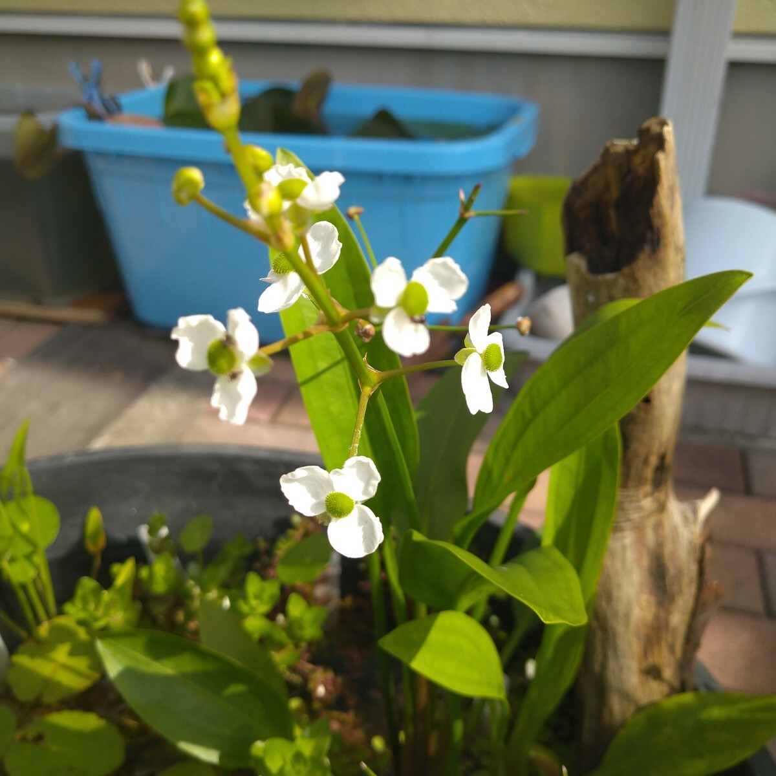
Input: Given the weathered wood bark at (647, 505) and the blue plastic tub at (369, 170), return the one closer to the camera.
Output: The weathered wood bark.
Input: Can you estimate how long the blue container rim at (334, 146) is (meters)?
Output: 0.502 meters.
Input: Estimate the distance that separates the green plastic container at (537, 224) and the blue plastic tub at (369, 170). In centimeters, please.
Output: 26.9 centimeters.
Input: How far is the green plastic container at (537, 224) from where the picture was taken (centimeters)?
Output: 130.2 centimeters.
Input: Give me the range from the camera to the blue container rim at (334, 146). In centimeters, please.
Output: 111.4 centimeters.
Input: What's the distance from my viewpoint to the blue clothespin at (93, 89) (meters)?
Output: 1.215 meters.
